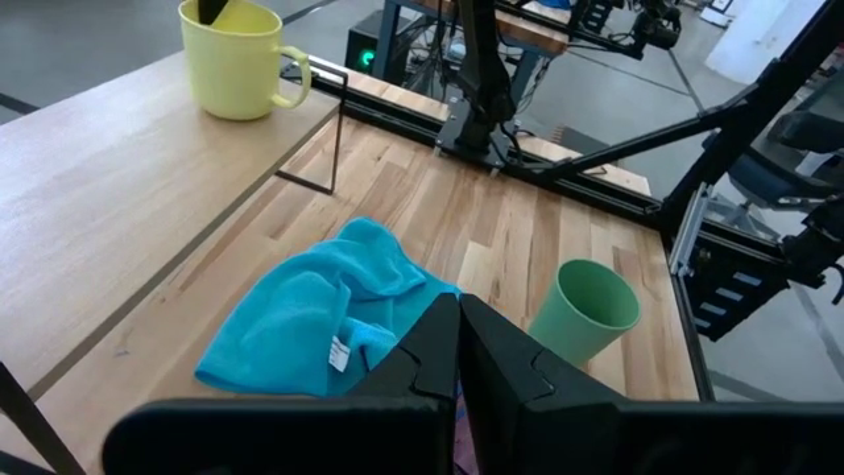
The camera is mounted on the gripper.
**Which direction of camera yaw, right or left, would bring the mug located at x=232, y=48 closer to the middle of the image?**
Left

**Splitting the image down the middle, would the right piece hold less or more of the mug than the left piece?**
Less

